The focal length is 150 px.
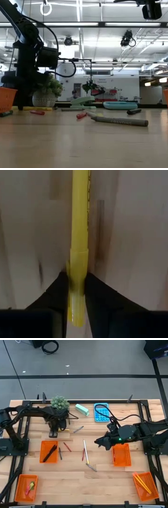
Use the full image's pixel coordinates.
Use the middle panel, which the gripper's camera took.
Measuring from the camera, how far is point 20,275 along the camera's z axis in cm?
10.0

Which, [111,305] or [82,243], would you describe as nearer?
[111,305]

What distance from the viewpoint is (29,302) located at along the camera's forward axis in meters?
0.110

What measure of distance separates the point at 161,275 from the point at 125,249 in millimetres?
35

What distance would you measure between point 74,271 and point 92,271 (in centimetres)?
1.6

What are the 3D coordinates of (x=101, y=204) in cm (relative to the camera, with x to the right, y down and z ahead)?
(0.9, -2.8, 8.8)

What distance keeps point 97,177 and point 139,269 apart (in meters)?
0.066

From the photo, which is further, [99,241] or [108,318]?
[99,241]

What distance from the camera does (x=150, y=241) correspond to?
10.2 centimetres

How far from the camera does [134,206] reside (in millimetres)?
91

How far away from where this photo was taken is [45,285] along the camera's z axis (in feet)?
0.346

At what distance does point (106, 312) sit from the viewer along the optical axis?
2.56 inches

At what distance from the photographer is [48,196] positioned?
8.2 cm

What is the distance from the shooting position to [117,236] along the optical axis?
97mm

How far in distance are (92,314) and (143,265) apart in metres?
0.050

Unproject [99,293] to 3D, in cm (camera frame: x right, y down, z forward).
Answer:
(0.7, 2.0, 7.5)

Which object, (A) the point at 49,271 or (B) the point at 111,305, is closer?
(B) the point at 111,305

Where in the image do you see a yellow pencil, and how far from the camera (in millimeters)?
[79,240], 88 millimeters
